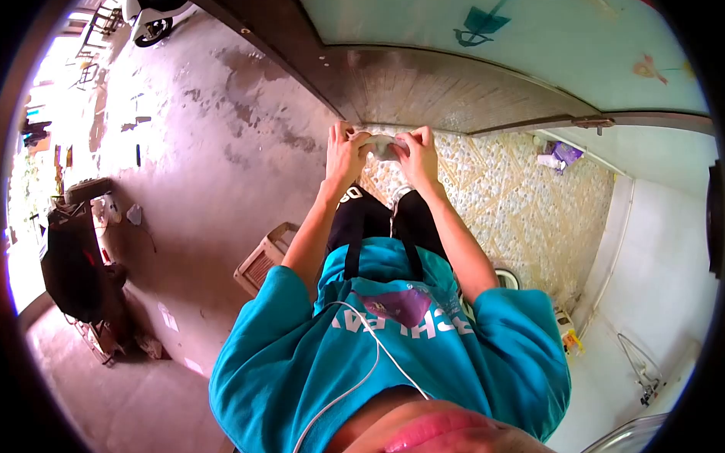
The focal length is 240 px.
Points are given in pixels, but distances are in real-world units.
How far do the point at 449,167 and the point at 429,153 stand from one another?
865 millimetres

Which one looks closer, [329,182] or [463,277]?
[463,277]

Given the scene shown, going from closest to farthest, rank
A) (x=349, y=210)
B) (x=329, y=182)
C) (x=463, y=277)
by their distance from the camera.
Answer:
(x=463, y=277) → (x=329, y=182) → (x=349, y=210)

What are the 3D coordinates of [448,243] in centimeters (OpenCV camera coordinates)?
(16.4, 3.3, 42.8)

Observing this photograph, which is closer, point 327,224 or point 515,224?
point 327,224

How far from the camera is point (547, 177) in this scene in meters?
1.148

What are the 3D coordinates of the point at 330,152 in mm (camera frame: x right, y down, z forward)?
(-67, -155, 477)

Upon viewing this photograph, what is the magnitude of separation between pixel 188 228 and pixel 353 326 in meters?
1.692

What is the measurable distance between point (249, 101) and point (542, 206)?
197.8cm

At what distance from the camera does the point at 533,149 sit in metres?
1.107

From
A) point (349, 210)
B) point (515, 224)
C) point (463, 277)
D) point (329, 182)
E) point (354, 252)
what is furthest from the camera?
point (515, 224)

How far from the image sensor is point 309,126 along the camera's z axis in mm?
1208

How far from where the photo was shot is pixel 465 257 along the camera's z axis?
400 millimetres

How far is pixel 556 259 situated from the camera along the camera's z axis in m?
1.276

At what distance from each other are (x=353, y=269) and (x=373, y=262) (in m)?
0.055

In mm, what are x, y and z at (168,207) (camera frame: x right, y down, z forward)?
(-1517, -134, 1365)

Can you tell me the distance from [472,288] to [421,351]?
0.205 meters

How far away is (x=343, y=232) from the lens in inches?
25.27

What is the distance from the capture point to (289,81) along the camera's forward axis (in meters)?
1.125

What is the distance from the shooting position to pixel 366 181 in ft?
4.186

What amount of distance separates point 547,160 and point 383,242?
119.2 cm

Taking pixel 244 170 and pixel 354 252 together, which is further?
pixel 244 170

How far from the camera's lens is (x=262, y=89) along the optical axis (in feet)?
3.744
